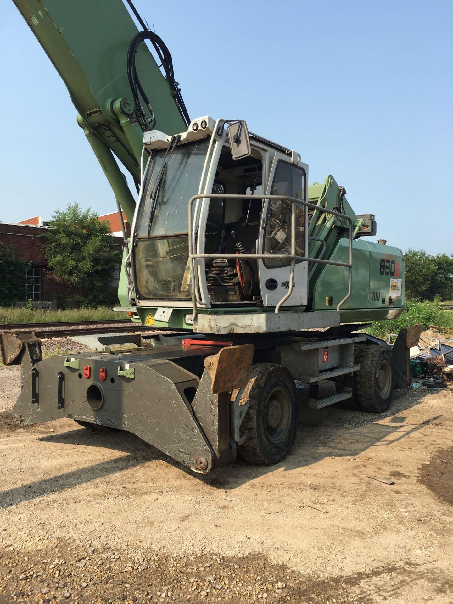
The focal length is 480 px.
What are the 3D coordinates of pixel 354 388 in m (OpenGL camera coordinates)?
(1.93, -1.31, -7.29)

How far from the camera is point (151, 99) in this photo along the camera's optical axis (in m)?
7.21

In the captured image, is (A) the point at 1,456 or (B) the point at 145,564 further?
(A) the point at 1,456

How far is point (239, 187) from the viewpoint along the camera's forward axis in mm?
6344

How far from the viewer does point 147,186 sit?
5551 millimetres

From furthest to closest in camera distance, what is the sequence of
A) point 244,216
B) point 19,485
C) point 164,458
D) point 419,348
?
point 419,348 → point 244,216 → point 164,458 → point 19,485

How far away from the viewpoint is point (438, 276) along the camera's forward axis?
47188mm

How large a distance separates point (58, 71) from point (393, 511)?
6481 millimetres

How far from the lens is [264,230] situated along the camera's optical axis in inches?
208

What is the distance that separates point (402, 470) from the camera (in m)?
4.84

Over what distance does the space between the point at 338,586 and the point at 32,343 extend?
161 inches

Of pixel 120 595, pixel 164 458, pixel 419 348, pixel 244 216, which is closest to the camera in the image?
pixel 120 595

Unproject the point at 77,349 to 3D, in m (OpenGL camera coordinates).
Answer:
(-3.52, -1.11, -11.47)

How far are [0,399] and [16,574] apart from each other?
4.70m

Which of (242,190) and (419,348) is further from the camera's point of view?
(419,348)

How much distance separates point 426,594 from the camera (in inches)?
112

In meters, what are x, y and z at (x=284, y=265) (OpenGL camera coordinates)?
(0.66, 0.40, -5.44)

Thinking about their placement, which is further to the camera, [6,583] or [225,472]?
[225,472]

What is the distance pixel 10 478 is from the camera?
4.34 meters

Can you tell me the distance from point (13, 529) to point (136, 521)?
2.84 feet

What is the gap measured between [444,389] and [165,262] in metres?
6.40

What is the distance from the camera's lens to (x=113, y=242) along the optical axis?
30047 millimetres

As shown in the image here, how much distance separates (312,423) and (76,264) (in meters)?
22.9
